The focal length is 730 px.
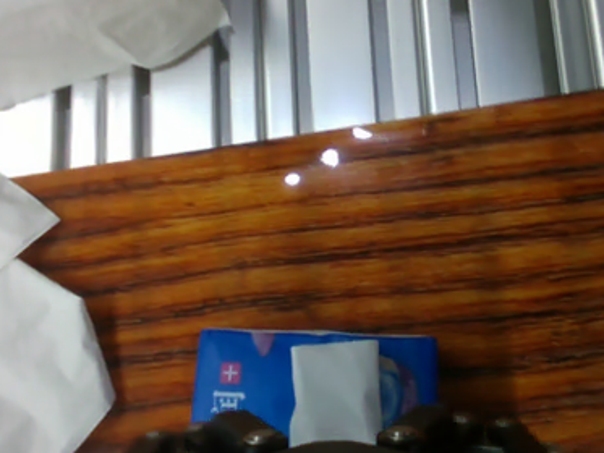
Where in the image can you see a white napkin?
(332,392)

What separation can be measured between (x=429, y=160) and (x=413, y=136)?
0.046 feet

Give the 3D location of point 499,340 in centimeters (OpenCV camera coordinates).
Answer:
(8.5, 4.9, 31.3)

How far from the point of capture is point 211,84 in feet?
1.18

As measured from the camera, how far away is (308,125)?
349 mm

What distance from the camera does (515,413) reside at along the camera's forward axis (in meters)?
0.30

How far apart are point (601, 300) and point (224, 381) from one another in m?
0.16

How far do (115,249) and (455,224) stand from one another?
0.16 meters

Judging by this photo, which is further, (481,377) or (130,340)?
(130,340)

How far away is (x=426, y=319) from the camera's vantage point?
31.9 cm

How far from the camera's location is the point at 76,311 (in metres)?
0.33

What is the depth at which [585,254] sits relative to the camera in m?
0.32

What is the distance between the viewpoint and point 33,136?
36.8 centimetres

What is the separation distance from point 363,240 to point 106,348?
12.6 cm

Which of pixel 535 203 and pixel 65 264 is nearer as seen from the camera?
pixel 535 203

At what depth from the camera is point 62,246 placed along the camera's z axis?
35.1 centimetres

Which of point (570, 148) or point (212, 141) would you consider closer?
point (570, 148)

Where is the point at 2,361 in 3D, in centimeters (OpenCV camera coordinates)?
(-13.0, 5.9, 32.9)
